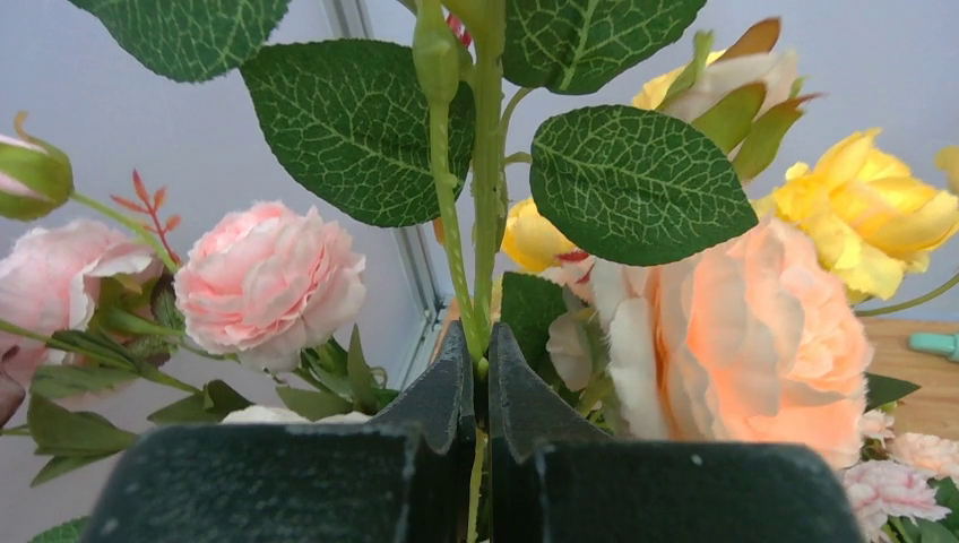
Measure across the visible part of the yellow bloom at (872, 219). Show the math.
True span: about 5.1 cm
Opposite edges: (815, 165), (925, 269)
Span in the image = sqrt((925 - 815)^2 + (269 - 165)^2) = 151 px
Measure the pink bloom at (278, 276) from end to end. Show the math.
True span: about 7.4 cm
Opposite edges: (201, 345), (336, 225)
Span in the image = sqrt((336 - 201)^2 + (345 - 225)^2) = 181 px
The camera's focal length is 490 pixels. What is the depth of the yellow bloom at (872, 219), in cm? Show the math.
Depth = focal length * true span / span in the image = 490 * 5.1 / 151 = 16.5 cm
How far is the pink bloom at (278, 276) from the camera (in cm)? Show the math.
Depth = focal length * true span / span in the image = 490 * 7.4 / 181 = 20.0 cm
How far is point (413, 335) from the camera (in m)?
0.687
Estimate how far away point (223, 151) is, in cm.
36.2
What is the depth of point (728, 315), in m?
0.096
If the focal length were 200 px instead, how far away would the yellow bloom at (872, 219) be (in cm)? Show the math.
Depth = focal length * true span / span in the image = 200 * 5.1 / 151 = 6.8 cm
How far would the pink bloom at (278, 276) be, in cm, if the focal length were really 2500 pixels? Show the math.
Depth = focal length * true span / span in the image = 2500 * 7.4 / 181 = 102.2 cm
